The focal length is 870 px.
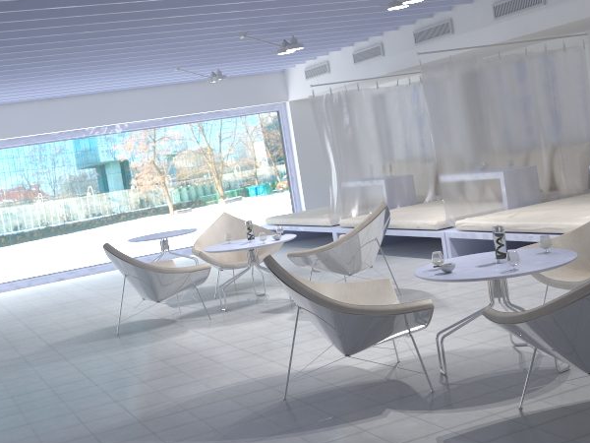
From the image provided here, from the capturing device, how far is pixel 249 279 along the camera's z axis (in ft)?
30.2

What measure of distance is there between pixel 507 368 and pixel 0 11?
12.5 feet

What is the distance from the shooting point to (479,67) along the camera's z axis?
838 cm

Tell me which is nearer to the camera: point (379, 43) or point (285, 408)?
point (285, 408)

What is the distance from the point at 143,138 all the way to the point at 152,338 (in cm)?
762

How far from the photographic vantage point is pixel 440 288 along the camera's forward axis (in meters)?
7.03

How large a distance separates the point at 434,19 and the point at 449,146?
1.94m

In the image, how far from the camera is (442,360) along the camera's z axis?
4554 millimetres

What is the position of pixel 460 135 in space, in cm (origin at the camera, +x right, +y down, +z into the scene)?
(156, -81, 830)

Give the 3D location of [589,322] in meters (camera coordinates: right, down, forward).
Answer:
(1.12, 0.38, 3.39)

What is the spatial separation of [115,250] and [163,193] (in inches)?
279

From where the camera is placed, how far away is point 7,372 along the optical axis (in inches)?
247

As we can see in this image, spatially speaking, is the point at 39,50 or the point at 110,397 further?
the point at 39,50

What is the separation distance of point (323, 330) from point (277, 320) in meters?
2.31

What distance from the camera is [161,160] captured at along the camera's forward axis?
14.0 meters

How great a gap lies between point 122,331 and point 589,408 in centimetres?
439

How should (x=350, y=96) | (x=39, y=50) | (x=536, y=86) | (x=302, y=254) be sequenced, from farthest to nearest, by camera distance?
(x=350, y=96) → (x=536, y=86) → (x=39, y=50) → (x=302, y=254)

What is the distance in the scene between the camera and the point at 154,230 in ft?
45.9

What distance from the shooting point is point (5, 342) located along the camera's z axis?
7562 mm

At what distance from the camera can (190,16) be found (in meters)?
7.23

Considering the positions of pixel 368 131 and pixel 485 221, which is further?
pixel 368 131

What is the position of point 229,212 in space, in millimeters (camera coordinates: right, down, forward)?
(-1097, -158, 14560)

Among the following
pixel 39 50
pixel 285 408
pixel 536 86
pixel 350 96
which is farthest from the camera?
pixel 350 96
